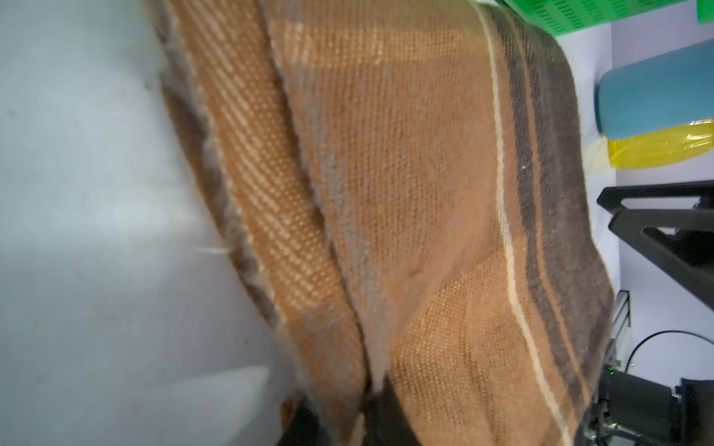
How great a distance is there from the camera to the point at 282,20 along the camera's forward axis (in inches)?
2.22

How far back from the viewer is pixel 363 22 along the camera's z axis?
0.216ft

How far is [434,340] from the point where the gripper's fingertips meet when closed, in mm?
35

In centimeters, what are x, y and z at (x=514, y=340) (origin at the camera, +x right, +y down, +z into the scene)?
(7.9, 5.5, 12.2)

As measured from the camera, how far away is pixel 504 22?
0.391ft

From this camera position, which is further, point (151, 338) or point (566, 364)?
point (566, 364)

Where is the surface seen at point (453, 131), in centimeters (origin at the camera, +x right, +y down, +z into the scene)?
(3.7, -3.1, 9.2)

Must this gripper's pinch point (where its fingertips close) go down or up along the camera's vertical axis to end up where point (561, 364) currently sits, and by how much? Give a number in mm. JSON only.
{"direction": "down", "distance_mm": 26}

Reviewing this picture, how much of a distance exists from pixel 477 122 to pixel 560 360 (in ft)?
0.443

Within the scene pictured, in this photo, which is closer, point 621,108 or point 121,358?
point 121,358

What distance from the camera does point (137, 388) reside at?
0.066m

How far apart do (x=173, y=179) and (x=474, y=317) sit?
0.124 metres

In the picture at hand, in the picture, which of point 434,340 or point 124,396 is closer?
point 124,396

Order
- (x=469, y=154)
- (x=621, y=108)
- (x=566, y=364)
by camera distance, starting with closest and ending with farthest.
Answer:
(x=469, y=154), (x=566, y=364), (x=621, y=108)

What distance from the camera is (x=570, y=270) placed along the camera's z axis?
15.9cm

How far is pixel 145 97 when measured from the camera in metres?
0.065

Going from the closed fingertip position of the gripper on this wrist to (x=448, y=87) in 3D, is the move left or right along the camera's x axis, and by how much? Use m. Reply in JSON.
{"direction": "right", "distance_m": 0.034}

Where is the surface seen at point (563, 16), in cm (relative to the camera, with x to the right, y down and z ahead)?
(16.2, -14.7, 19.2)

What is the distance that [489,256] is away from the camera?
0.116 meters

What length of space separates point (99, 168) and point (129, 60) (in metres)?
0.027

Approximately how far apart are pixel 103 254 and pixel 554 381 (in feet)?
0.655

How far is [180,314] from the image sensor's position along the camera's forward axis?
0.234 ft

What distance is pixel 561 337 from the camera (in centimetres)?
14.4

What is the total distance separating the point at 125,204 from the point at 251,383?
63 mm

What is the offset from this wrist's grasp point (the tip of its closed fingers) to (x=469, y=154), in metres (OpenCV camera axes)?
(0.047, -0.075, 0.005)

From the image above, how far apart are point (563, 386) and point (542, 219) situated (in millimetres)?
87

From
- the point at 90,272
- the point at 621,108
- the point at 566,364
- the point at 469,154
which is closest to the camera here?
the point at 90,272
